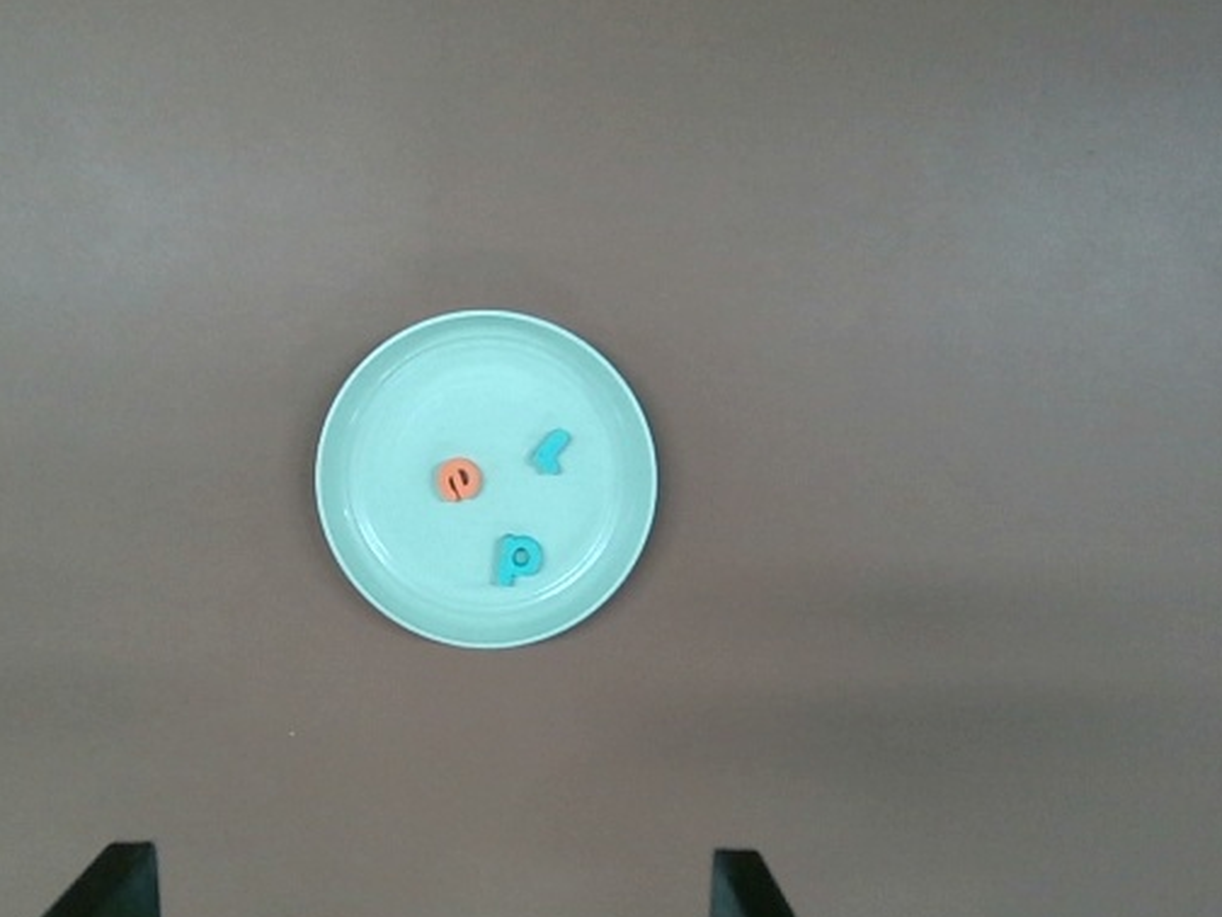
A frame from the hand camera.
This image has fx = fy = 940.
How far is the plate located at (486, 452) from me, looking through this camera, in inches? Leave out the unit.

22.2

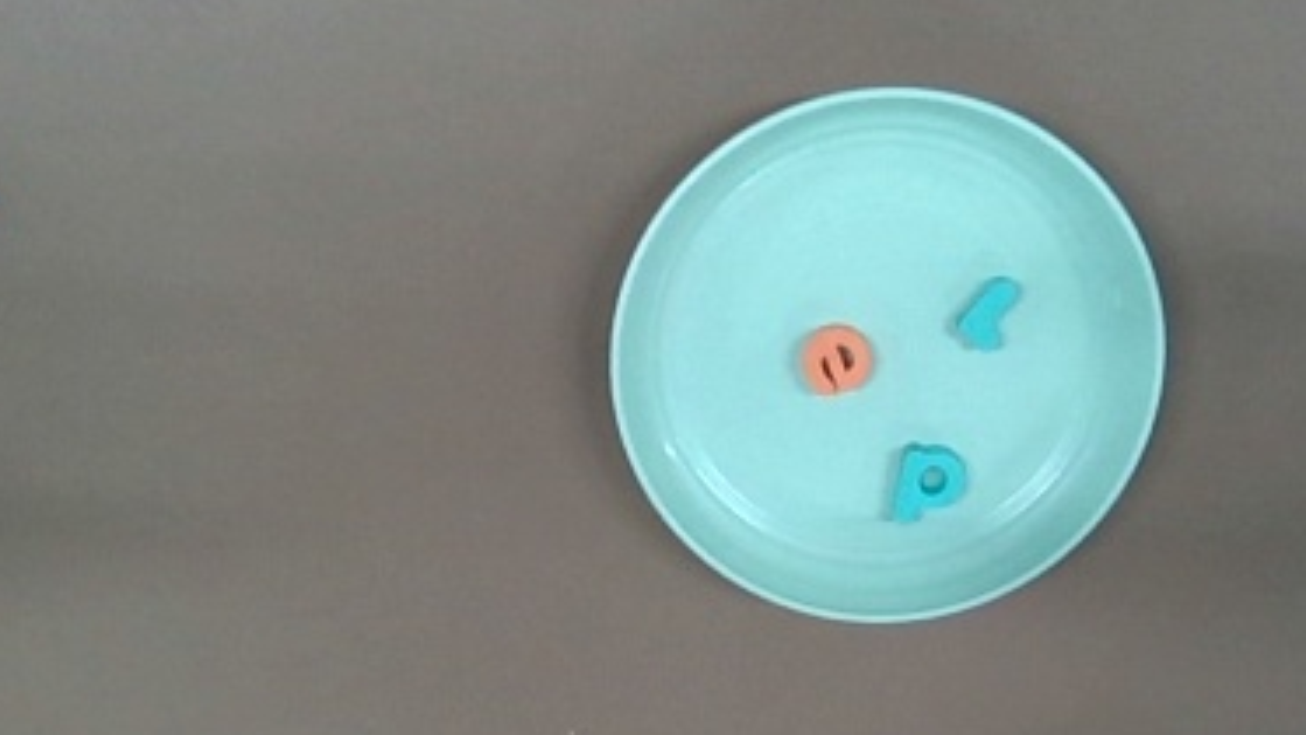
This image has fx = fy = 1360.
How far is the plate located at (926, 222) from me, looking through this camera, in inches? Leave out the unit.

19.2

